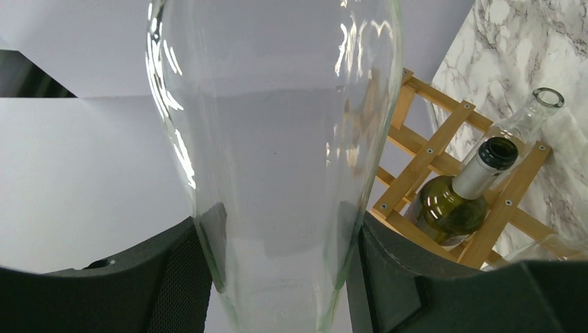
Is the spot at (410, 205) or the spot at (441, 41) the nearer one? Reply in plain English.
Going with the spot at (410, 205).
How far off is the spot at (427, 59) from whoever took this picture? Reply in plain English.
Somewhere near 732mm.
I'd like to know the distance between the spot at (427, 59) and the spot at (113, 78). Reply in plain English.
Around 776mm, point to point.
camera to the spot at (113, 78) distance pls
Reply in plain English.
It's roughly 736mm from the lens.
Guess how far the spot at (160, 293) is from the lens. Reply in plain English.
The camera is 72mm from the spot at (160, 293).
